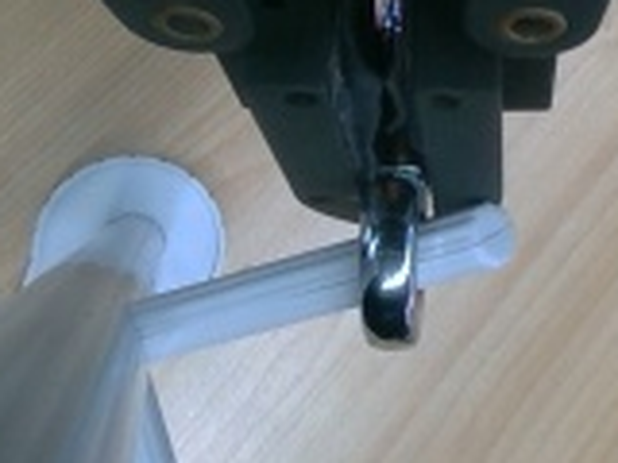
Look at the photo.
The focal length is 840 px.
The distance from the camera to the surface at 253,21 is 7.8cm.
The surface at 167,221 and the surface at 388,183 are 19.4cm apart.
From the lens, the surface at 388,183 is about 10.4cm away.
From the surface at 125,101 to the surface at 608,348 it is 20.5cm.
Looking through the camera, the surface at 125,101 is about 29.6cm away.
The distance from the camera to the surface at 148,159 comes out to 28.6cm.
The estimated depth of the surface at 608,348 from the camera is 32.8cm.
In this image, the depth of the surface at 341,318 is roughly 31.1cm.
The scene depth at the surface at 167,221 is 29.0cm.
